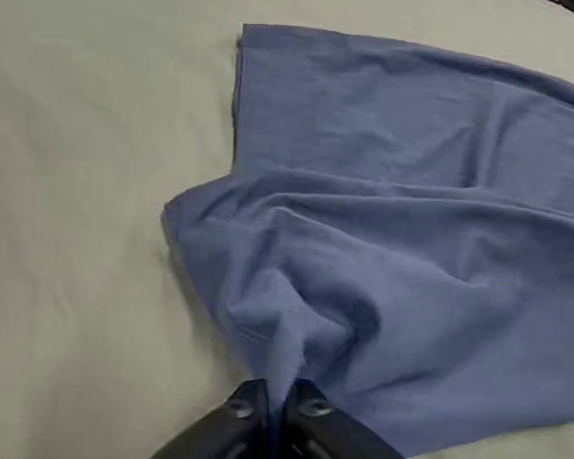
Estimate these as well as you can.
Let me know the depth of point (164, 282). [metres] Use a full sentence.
From the viewpoint of this photo, point (164, 282) is 0.16 metres away.

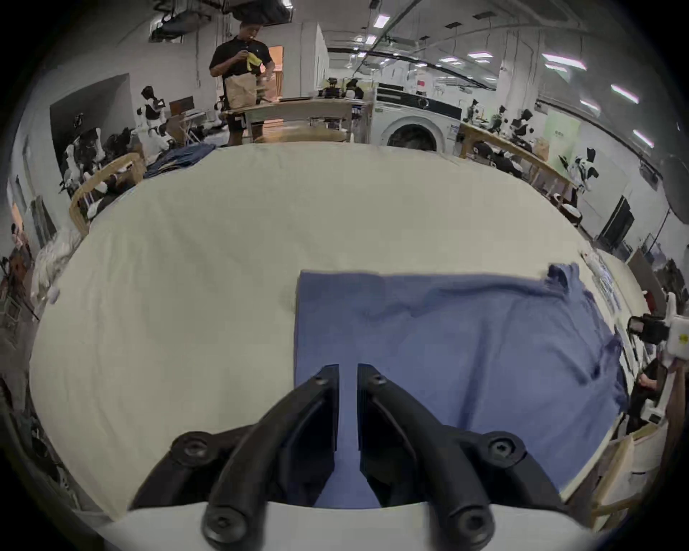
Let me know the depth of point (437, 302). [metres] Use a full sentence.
From the viewpoint of this photo, point (437, 302) is 0.23 metres away.

